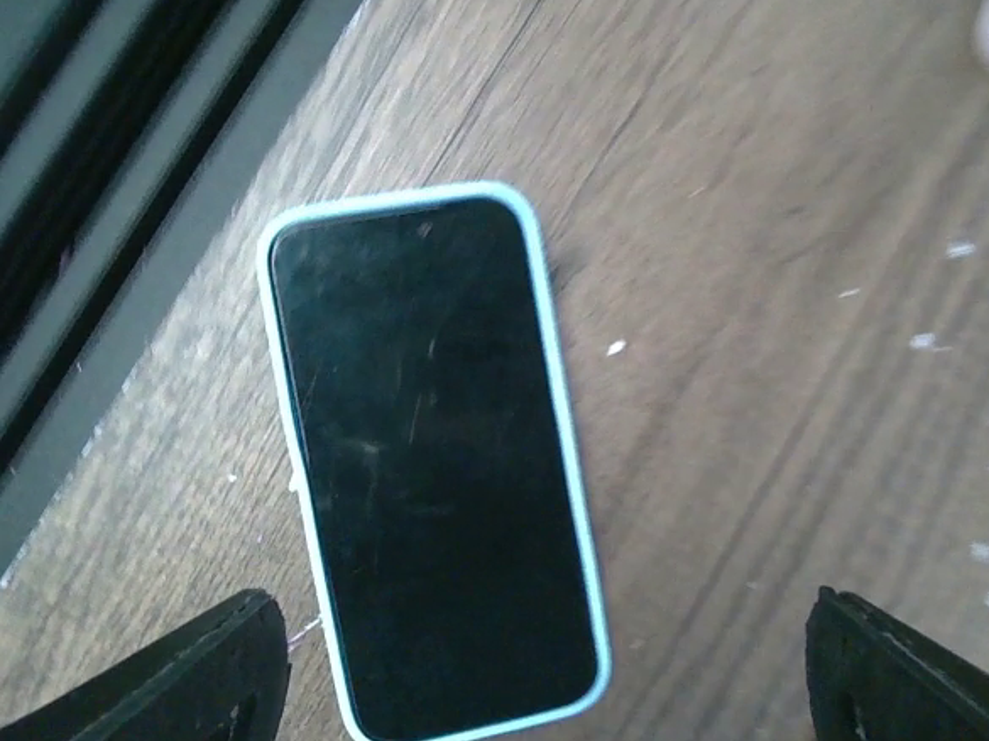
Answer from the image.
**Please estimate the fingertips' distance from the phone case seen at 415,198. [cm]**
12.8

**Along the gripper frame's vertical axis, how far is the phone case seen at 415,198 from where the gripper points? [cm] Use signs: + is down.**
-4.3

